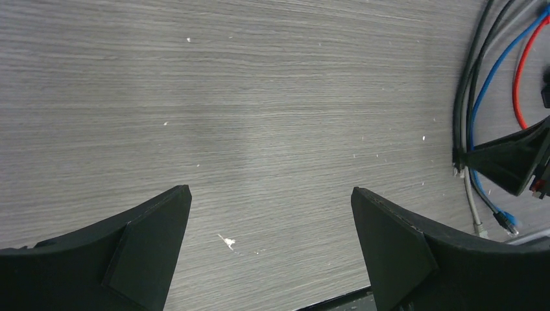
camera depth of pixel (x=109, y=146) - 22.2 cm.
camera depth of pixel (x=323, y=234) - 32.0 cm.
camera depth of pixel (x=545, y=110) - 47.1 cm.
camera depth of pixel (x=464, y=28) - 36.4 cm.
camera depth of pixel (x=250, y=118) - 26.5 cm.
camera depth of pixel (x=475, y=109) - 38.2 cm.
range to pixel (x=480, y=180) - 42.7 cm.
direct distance pixel (x=323, y=234)–pixel (x=250, y=118) - 15.8 cm.
